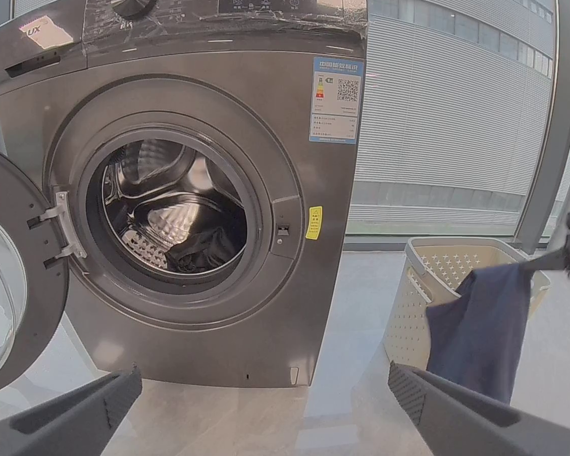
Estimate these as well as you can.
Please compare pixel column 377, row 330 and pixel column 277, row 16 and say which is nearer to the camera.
Pixel column 277, row 16.
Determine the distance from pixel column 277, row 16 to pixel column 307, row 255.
341 millimeters.
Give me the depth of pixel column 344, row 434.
511 millimeters.
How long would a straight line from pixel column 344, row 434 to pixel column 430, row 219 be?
1202 millimeters.
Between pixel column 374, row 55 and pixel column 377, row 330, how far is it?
1092 millimeters.
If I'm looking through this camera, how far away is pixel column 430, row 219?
1364 millimeters.
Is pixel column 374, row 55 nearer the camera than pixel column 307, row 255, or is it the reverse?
Pixel column 307, row 255.
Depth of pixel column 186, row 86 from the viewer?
304 millimeters.
